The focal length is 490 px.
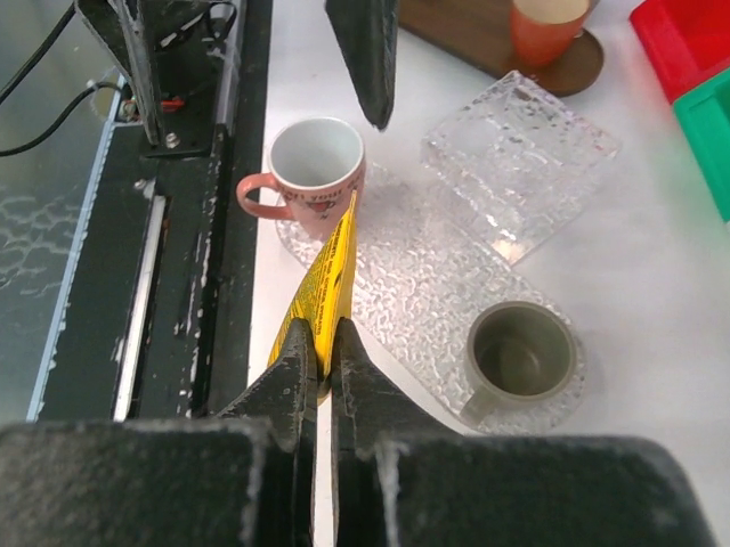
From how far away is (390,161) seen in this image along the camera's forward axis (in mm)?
452

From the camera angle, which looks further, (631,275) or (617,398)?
(631,275)

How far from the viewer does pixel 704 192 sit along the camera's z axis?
0.424m

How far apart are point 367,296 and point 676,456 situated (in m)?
0.231

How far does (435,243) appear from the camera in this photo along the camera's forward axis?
1.348ft

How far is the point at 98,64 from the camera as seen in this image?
53.3 centimetres

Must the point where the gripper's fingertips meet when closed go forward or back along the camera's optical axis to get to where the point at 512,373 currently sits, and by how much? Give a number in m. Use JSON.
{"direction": "forward", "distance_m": 0.199}

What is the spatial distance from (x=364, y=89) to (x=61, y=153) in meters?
0.429

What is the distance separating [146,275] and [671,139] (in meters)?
0.473

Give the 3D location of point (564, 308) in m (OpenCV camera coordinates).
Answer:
(0.149, 0.026, 0.381)

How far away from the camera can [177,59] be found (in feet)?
1.502

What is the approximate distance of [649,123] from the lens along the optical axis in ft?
1.509

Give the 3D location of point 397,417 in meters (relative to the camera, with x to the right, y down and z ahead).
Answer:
(0.005, 0.023, 0.078)

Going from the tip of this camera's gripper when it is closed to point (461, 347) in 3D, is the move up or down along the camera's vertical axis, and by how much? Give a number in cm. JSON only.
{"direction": "down", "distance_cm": 3.7}

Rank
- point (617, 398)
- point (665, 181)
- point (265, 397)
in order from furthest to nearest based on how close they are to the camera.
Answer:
point (665, 181)
point (617, 398)
point (265, 397)

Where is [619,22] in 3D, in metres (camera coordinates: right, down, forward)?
(0.262, -0.260, 0.522)

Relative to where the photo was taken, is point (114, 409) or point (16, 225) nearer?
point (114, 409)

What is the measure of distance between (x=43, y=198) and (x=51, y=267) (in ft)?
0.267

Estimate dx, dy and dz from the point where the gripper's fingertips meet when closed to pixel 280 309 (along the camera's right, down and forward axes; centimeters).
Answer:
(-5.6, 1.2, 23.9)

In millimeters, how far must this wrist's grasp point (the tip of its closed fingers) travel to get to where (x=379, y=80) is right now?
87

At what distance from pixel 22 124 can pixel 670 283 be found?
627 millimetres

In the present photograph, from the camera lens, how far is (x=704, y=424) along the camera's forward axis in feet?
1.112

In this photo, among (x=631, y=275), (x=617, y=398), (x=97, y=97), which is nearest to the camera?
(x=617, y=398)

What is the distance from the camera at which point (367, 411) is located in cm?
8.1

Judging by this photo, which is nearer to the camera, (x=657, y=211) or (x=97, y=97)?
(x=657, y=211)

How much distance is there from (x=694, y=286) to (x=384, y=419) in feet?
1.291

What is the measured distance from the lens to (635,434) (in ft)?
1.108
